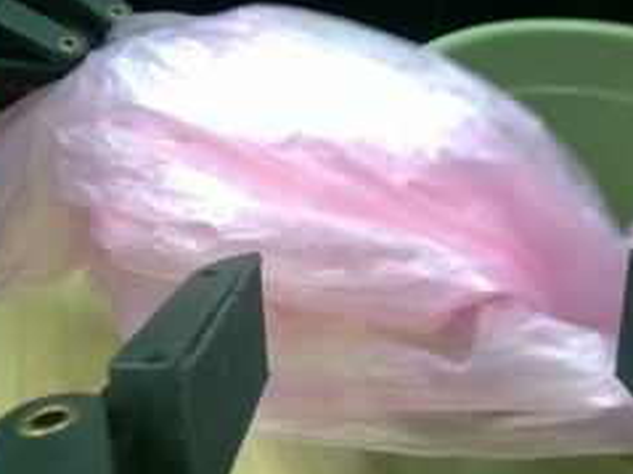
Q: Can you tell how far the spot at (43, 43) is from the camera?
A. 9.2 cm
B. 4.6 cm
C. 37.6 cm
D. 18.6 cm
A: D
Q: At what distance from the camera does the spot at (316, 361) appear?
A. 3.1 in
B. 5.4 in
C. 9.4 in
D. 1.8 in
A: B
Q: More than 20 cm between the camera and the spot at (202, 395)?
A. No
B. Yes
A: A
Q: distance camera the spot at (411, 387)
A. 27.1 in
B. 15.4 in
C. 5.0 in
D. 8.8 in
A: C
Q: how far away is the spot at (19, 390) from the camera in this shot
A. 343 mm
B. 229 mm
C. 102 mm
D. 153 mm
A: A
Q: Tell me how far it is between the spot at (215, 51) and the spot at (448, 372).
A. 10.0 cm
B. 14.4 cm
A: A
